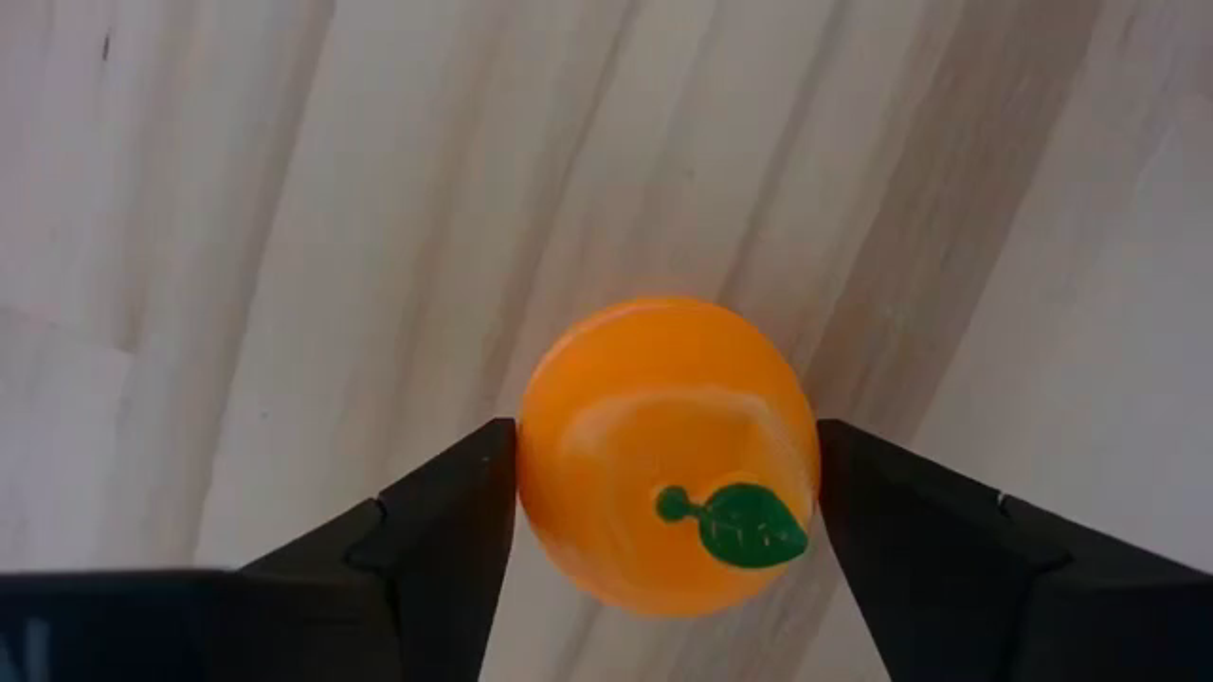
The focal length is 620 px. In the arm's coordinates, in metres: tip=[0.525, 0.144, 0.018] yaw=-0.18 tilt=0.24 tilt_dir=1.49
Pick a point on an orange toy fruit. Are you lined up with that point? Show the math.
Orange toy fruit: pixel (662, 455)
Going straight down, the gripper lands at: (667, 454)
Error right in the image ≈ -0.002 m
Error up in the image ≈ 0.007 m
Image right, in the arm's axes = (cos(yaw), sin(yaw)) = (cos(-0.18), sin(-0.18)) = (0.984, -0.179)
Image up, in the arm's axes = (-sin(yaw), cos(yaw)) = (0.179, 0.984)
Move = error right × image right + error up × image up = -0.002 × (0.984, -0.179) + 0.007 × (0.179, 0.984) = (-0.001, 0.007) m
Goal = tip + move = (0.525, 0.144) + (-0.001, 0.007) = (0.524, 0.151) m
Distance to move = √((-0.001)² + 0.007²) = 0.007 m
Lined up (within 0.02 m)? 0.007 < 0.02, so yes
